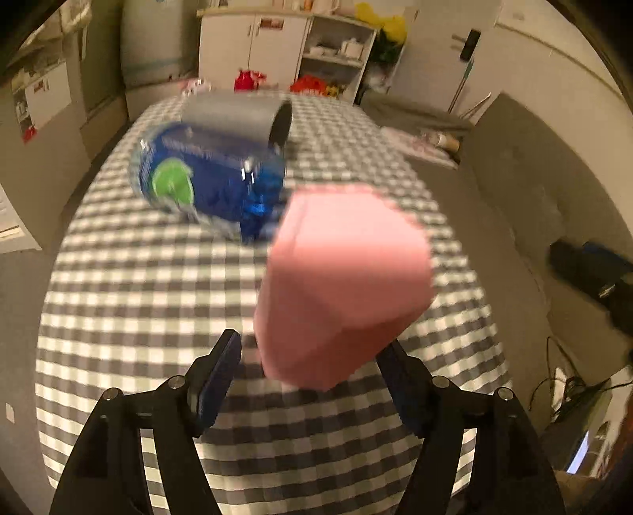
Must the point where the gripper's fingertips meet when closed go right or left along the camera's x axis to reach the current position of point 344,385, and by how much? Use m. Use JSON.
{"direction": "right", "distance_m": 0.022}

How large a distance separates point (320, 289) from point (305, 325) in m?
0.01

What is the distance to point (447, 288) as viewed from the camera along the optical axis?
0.19m

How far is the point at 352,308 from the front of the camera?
0.200ft

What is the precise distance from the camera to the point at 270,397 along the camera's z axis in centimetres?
12.3

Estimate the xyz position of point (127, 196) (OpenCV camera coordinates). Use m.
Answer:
(-0.173, -0.072, 0.179)

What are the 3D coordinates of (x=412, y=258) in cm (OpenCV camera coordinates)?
(3.1, -0.4, 6.7)

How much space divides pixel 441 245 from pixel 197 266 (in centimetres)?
21.9

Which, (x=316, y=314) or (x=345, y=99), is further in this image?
(x=345, y=99)

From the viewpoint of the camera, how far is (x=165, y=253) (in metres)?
0.16

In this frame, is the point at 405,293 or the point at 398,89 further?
the point at 398,89

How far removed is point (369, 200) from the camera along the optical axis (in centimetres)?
8.1

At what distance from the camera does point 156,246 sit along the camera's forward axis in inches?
6.26

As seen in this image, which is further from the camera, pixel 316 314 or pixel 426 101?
pixel 426 101

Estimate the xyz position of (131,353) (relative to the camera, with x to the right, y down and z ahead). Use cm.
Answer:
(-11.0, 5.1, 11.6)

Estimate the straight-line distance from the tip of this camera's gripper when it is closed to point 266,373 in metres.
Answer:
0.03

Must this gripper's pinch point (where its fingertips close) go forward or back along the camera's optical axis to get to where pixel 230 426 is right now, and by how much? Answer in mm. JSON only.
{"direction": "back", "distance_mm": 21}

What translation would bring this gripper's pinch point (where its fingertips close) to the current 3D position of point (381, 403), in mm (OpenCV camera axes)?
(46, 47, 1)

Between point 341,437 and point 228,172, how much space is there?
16.6 centimetres

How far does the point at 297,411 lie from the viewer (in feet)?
0.40

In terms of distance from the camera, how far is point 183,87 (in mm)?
1132

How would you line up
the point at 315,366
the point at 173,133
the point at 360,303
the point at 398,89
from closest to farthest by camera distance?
the point at 360,303 → the point at 315,366 → the point at 173,133 → the point at 398,89

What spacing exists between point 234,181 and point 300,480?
0.17m

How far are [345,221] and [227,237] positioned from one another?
12.0cm

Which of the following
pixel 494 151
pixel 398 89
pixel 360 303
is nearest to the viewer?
pixel 360 303

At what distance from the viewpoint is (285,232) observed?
2.62 inches

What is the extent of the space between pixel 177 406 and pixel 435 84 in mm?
1828
